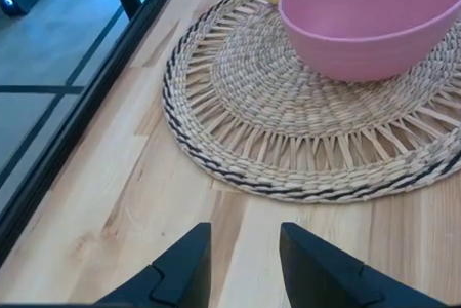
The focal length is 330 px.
**Question:** how far r the fingers from the glossy pink plastic bowl at column 343, row 23
**Answer:** Distance is 13.0 inches.

